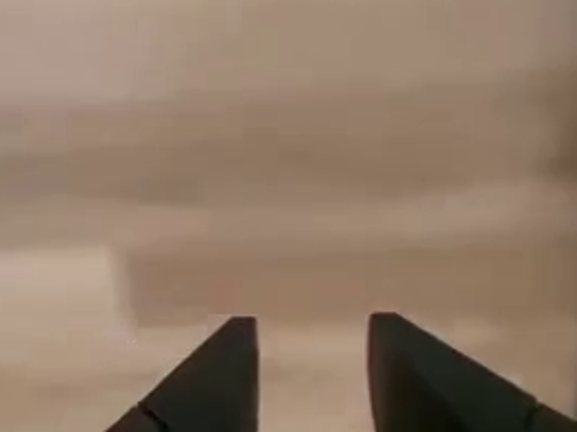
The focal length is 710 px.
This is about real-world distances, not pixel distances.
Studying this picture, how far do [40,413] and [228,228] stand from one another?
10.7cm

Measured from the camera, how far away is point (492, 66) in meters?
0.230

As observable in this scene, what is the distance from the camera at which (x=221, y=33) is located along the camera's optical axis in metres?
0.226

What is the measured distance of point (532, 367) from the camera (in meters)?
0.265

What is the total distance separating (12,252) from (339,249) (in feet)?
0.383

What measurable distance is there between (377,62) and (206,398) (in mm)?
173

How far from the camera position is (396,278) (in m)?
0.253

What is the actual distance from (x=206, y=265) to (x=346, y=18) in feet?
0.316

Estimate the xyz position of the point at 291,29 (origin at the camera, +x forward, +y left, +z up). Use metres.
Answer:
(0.226, -0.001, 0.059)

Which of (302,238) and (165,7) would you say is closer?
(165,7)

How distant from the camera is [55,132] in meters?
0.236

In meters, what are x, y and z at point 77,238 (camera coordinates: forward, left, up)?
(0.248, 0.075, -0.008)

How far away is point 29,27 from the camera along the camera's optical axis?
225 millimetres

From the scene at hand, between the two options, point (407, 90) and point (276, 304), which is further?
point (276, 304)

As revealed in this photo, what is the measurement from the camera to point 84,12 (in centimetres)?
22.4

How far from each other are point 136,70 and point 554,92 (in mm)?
136

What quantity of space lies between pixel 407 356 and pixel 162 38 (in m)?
0.166

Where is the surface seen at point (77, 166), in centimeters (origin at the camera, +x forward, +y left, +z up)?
(24.0, 7.2, 1.7)

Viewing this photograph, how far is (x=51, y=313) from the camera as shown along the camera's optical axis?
25.7 centimetres

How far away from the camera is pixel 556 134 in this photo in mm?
237
